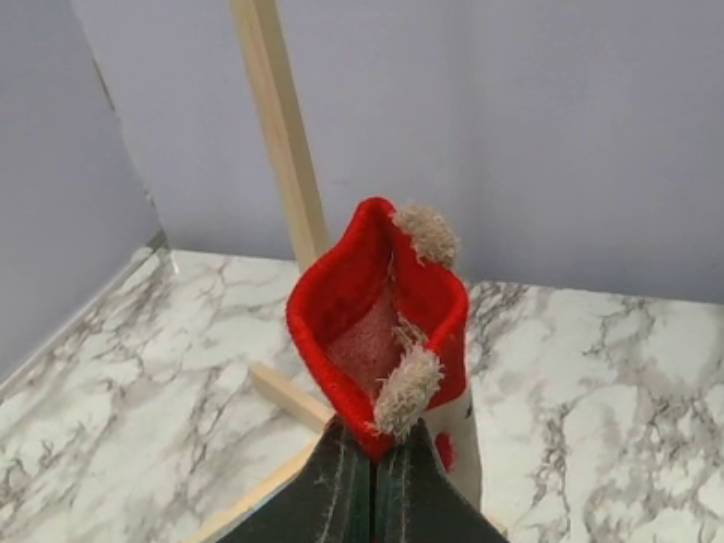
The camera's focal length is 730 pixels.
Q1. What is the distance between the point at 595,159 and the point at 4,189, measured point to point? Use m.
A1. about 0.544 m

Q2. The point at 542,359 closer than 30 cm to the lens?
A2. no

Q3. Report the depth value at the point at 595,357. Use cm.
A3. about 59.1 cm

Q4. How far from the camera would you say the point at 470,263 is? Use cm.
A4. about 75.7 cm

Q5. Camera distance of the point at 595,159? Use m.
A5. about 0.640 m

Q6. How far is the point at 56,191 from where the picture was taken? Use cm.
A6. about 76.2 cm

